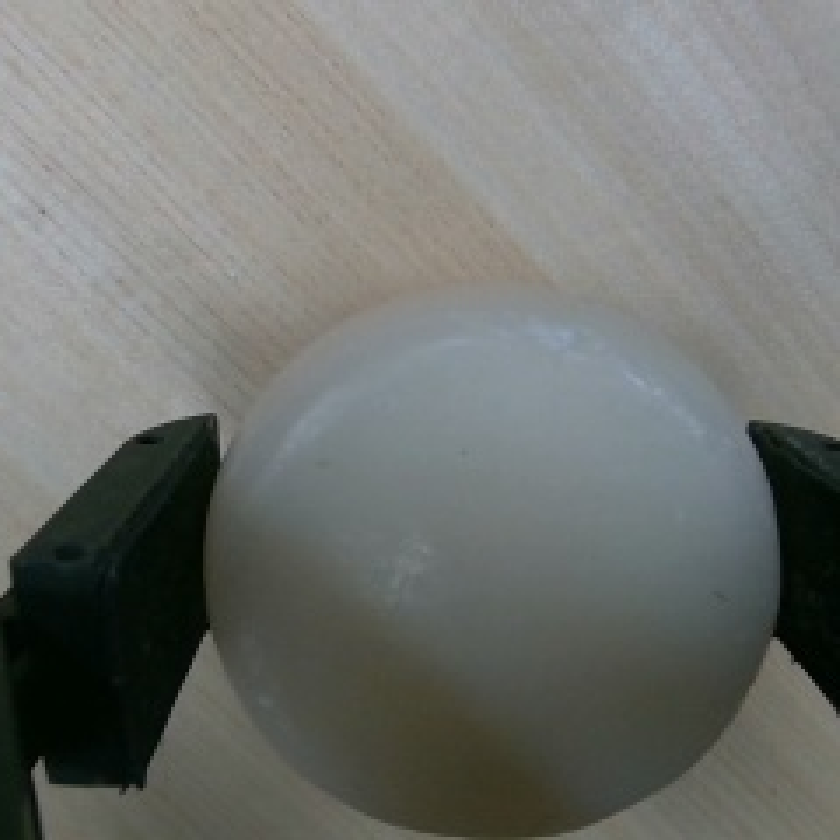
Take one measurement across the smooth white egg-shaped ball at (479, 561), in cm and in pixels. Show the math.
True size ≈ 5.9 cm
Endpoints: (208, 561), (778, 561)
Size in pixels = 778 - 208 = 570 px
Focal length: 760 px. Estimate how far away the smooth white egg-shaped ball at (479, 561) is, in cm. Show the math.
Distance = focal length × true size / size in pixels = 760 × 5.9 / 570 = 7.9 cm
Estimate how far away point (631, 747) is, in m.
0.08
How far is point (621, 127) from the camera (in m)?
0.11
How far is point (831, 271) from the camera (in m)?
0.12
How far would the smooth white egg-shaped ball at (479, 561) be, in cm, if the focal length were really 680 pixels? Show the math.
Distance = focal length × true size / size in pixels = 680 × 5.9 / 570 = 7.0 cm
